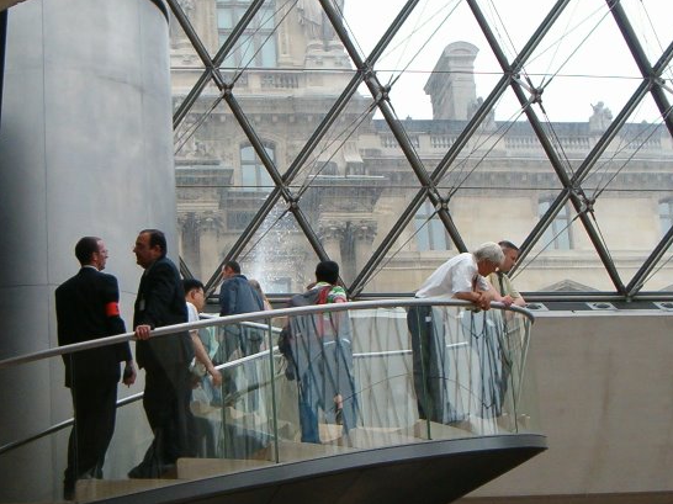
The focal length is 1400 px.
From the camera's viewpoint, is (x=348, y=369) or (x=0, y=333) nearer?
(x=348, y=369)

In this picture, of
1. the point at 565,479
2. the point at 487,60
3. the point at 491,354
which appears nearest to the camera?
the point at 491,354

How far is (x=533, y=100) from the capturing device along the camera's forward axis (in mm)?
22572

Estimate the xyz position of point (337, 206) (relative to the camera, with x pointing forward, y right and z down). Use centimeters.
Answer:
(2147, 1, -70)

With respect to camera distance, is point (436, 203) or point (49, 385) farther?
point (436, 203)

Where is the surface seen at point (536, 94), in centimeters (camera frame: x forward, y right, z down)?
(2259, 319, -252)

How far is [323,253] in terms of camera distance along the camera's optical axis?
21.2m

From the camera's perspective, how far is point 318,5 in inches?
873

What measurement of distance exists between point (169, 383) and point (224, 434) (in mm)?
532

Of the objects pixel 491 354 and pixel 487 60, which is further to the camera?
pixel 487 60

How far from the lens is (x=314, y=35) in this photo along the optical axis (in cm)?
2204

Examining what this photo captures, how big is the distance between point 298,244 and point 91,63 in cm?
779

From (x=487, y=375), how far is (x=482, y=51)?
1193 cm

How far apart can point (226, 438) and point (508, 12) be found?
14345 mm

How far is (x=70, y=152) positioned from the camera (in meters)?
13.5

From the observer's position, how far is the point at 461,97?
22174 mm

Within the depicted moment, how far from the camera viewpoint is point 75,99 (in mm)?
13722

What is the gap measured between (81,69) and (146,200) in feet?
4.76

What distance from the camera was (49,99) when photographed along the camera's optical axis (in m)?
13.6

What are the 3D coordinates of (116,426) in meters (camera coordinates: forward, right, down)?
(9.64, -1.53, 1.22)

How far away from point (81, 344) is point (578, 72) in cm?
1457

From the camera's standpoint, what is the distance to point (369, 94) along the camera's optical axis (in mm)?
22058

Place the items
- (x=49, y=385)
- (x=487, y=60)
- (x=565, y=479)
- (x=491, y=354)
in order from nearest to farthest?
(x=49, y=385), (x=491, y=354), (x=565, y=479), (x=487, y=60)
